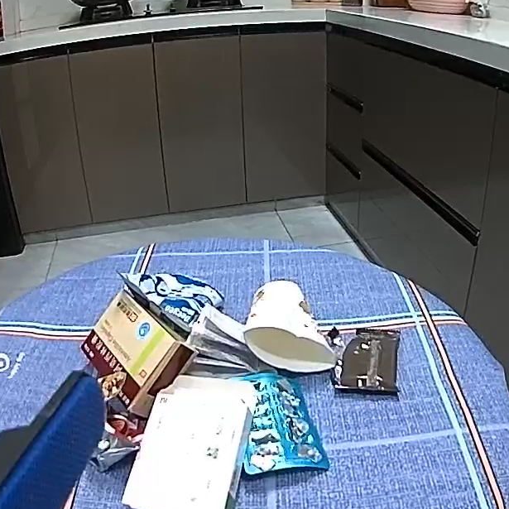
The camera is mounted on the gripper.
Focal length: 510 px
[request] Is the nut box at (x=138, y=344) closer to the right or left edge of the photo?
[reply] left
[request] To widen the gap between the tipped paper cup at (x=281, y=328) and the dark wrapper at (x=369, y=360) by moving only the tipped paper cup at (x=281, y=328), should it be shoved right or left in the image?
[reply] left
